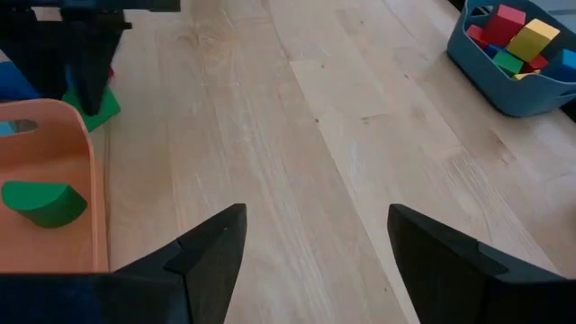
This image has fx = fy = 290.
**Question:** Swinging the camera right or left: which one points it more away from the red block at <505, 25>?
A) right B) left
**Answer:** B

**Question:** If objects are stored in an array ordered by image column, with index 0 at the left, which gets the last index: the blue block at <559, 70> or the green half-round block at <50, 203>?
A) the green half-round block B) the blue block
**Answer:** B

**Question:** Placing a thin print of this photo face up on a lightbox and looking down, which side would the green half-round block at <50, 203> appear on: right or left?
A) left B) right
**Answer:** A

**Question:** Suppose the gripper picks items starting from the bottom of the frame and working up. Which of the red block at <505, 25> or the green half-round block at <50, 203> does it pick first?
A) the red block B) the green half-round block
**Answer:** B

